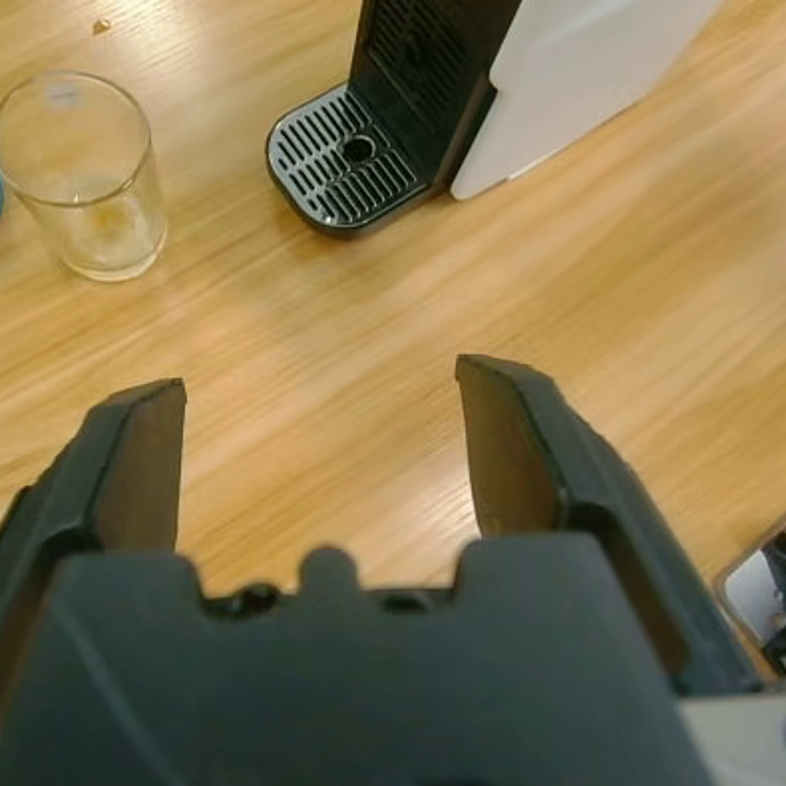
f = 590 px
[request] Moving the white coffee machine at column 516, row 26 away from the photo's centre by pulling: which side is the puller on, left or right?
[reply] right
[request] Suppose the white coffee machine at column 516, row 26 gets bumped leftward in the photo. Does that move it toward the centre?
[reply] yes
